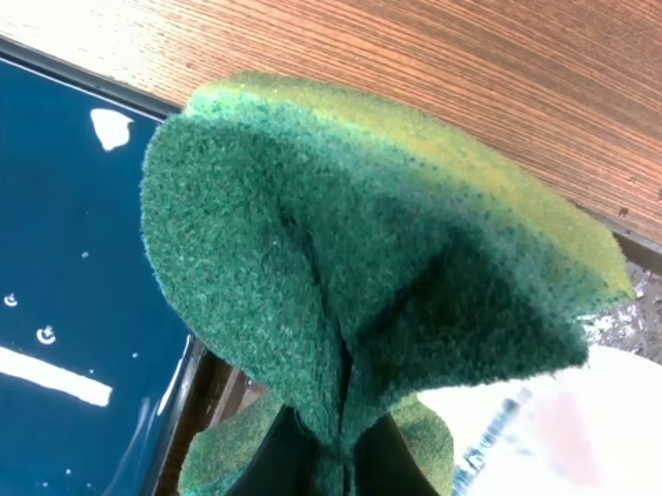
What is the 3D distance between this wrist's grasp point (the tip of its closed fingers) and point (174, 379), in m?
0.19

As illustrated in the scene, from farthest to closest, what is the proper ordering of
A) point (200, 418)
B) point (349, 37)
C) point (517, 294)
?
1. point (200, 418)
2. point (349, 37)
3. point (517, 294)

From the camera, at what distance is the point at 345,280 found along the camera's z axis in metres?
0.07

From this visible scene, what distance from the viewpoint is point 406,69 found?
239 mm

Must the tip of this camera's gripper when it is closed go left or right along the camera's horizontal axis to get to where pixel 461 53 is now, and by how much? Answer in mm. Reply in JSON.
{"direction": "right", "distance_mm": 70}

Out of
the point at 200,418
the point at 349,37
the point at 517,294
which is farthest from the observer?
the point at 200,418

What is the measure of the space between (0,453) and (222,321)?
10.46 inches

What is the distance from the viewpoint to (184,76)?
0.23m

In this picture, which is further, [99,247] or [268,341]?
[99,247]

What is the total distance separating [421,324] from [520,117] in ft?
0.73

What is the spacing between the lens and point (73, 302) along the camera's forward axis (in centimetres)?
24.0

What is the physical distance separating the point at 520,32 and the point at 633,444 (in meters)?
0.28

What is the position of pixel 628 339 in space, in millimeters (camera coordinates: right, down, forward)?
(193, 60, 285)

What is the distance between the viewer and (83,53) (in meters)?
0.22

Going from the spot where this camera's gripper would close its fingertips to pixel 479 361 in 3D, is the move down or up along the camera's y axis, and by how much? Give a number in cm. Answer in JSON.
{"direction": "up", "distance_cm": 1.7}

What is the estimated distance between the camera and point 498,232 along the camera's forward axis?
6.0 centimetres

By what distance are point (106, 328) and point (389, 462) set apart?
225 mm

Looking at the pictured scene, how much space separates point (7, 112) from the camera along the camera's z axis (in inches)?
8.56

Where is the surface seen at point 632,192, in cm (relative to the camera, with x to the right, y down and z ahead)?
(18.4, -3.4, 26.8)

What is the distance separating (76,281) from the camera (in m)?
0.24

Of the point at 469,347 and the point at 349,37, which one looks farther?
the point at 349,37

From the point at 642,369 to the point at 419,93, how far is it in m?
0.23

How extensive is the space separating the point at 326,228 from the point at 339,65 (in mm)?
190

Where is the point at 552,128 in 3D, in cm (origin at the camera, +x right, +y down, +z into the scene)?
(12.8, -6.9, 25.5)

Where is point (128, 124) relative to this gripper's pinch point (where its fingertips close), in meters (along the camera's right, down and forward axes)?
(-0.102, -0.096, 0.130)

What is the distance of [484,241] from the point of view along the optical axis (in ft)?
0.20

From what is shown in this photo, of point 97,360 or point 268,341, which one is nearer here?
point 268,341
